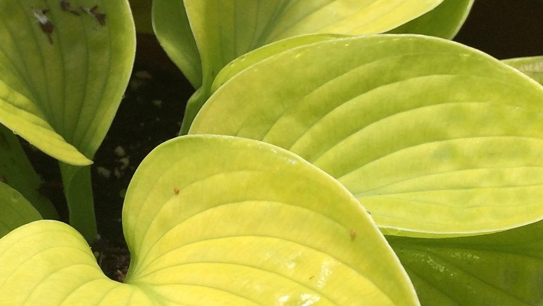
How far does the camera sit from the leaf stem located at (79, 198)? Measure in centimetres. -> Approx. 58.4 cm.
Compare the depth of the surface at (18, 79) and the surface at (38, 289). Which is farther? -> The surface at (18, 79).
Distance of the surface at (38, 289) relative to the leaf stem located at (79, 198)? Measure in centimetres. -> Approx. 10.9 cm.
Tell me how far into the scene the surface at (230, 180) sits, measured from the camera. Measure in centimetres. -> Approx. 48.8 cm.
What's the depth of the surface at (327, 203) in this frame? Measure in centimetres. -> Approx. 45.9 cm.
